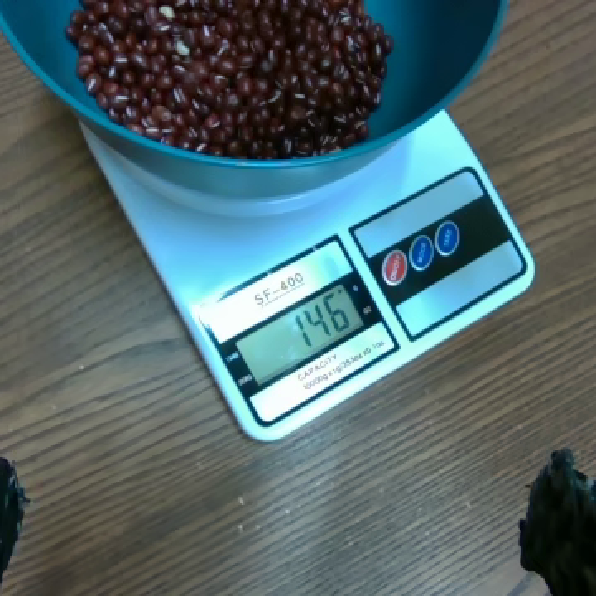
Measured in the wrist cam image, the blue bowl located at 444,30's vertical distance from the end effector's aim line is 7 cm up.
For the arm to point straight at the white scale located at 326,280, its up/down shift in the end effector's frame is 2 cm down.
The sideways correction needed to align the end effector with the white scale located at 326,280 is 2 cm right.
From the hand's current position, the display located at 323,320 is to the right.
